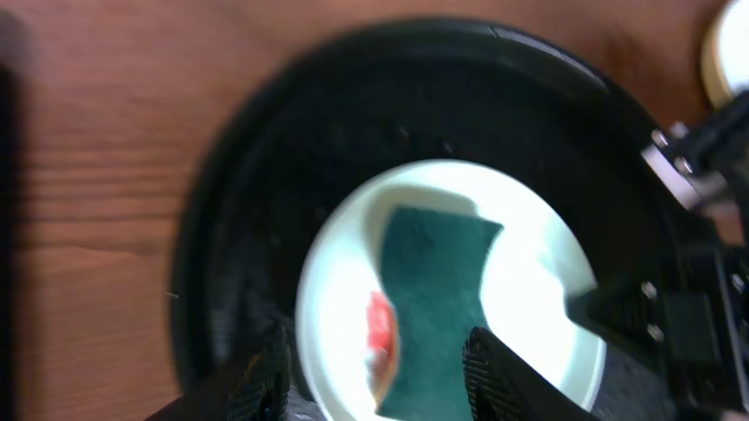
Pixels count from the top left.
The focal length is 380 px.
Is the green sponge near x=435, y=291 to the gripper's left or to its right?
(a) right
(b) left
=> a
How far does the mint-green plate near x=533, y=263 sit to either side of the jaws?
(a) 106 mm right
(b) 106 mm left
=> a
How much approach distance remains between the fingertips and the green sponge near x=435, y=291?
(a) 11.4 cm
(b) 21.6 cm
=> a
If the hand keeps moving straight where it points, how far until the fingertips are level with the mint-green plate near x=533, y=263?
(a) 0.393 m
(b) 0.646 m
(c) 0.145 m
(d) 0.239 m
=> c
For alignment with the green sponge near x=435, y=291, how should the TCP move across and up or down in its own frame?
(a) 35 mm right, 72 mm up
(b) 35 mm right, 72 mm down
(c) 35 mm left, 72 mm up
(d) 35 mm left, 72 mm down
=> b
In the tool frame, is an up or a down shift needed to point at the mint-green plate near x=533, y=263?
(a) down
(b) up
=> a
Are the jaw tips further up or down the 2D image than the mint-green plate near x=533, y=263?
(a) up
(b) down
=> b
